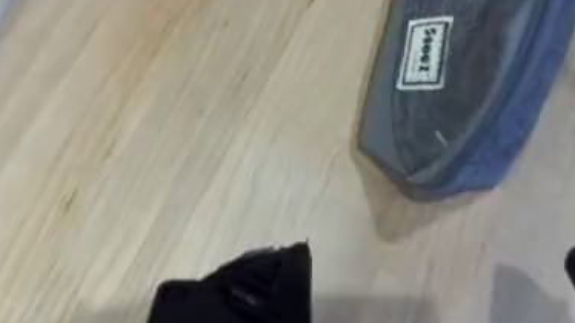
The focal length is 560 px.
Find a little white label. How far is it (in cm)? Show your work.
Location: (426, 49)
Endpoints: (419, 89), (429, 19)
Span in the image = √((429 − 419)² + (89 − 19)²) = 71 px
Actual span ≈ 3.3 cm
Depth = focal length × actual span / span in the image = 560 × 3.3 / 71 = 26.0 cm
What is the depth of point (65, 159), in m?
0.270
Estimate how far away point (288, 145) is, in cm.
28.1
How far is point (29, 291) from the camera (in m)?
0.254
